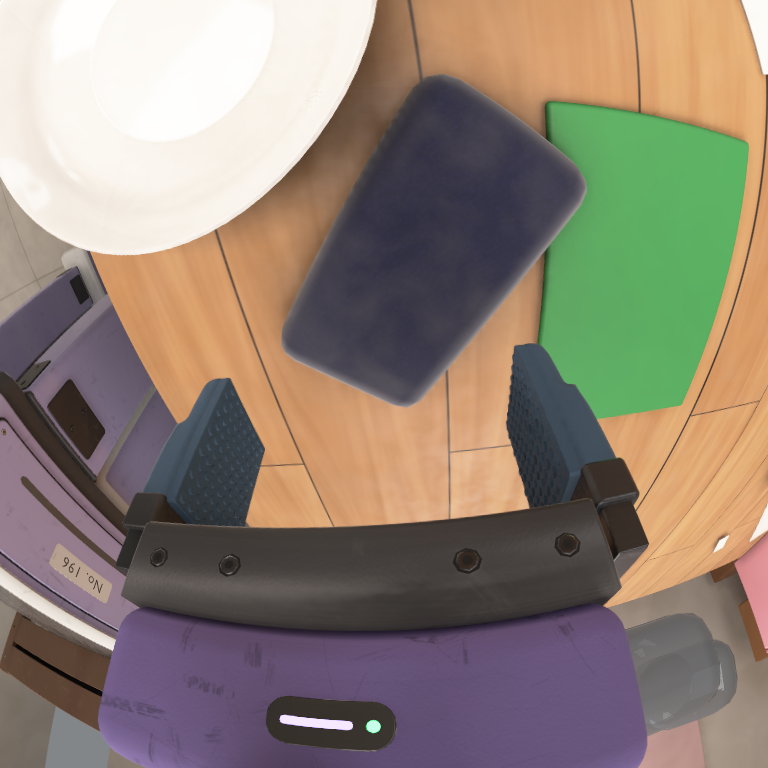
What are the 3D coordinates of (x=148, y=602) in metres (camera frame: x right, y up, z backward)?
(-0.046, -0.042, -0.055)

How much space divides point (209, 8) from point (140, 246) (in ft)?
0.478

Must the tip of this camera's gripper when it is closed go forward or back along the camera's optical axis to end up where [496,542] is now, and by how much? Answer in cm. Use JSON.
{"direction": "back", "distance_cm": 7.2}

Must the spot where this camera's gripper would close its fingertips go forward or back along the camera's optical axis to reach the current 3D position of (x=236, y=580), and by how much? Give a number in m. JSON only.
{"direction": "back", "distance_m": 0.072}

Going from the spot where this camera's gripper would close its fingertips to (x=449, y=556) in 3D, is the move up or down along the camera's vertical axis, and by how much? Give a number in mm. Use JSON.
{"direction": "down", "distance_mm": 22}

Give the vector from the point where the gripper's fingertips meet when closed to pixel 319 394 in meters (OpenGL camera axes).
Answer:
(-0.049, -0.002, -0.171)

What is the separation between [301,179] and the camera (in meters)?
0.198

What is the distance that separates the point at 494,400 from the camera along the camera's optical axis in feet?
1.003

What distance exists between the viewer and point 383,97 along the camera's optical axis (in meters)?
0.167

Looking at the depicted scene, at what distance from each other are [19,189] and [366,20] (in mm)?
216

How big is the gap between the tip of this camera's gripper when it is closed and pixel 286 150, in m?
0.122

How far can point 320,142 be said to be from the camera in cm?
18.4

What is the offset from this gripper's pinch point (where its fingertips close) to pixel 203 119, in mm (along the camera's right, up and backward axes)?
(-101, 159, -32)

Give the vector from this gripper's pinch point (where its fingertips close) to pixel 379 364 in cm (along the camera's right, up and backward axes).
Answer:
(0.1, 1.9, -10.6)

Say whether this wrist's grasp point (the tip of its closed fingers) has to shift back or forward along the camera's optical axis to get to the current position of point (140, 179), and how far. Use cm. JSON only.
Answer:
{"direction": "forward", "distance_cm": 4.2}

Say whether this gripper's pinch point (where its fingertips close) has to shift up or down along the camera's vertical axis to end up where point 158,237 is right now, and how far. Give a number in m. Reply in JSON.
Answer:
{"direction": "up", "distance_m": 0.084}

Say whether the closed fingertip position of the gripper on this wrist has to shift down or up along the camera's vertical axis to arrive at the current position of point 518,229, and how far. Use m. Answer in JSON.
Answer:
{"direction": "up", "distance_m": 0.087}

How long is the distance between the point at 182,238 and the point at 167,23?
5.63 inches

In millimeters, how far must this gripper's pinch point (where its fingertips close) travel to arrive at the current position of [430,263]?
98

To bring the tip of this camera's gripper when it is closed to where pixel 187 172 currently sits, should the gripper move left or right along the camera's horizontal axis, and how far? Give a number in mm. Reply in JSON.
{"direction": "left", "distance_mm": 111}
